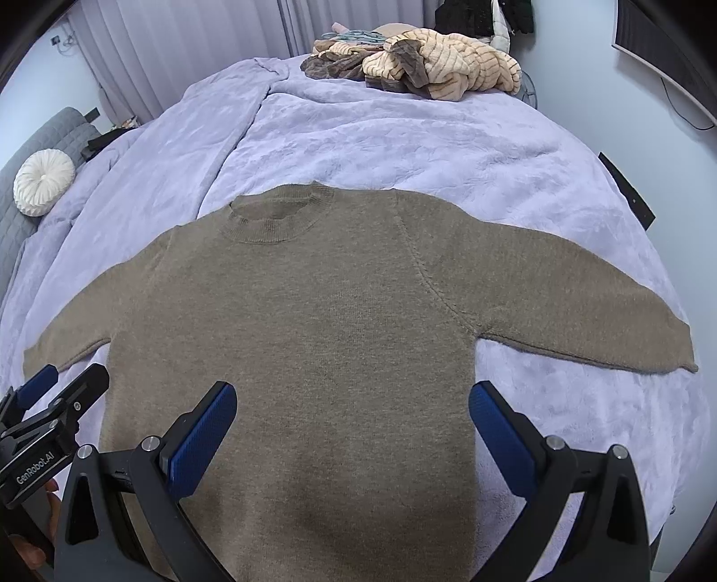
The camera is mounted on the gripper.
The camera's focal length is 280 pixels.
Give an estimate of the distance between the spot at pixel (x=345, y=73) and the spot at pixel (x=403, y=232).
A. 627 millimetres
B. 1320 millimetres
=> A
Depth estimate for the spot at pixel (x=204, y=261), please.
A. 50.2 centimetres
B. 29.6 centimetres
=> B
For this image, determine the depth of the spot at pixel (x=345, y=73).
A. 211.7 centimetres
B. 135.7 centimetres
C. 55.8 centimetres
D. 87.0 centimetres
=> C
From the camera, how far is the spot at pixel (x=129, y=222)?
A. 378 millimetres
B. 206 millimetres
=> A
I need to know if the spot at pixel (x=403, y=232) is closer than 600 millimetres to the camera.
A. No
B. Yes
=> B
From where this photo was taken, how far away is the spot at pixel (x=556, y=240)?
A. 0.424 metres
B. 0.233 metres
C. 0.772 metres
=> B
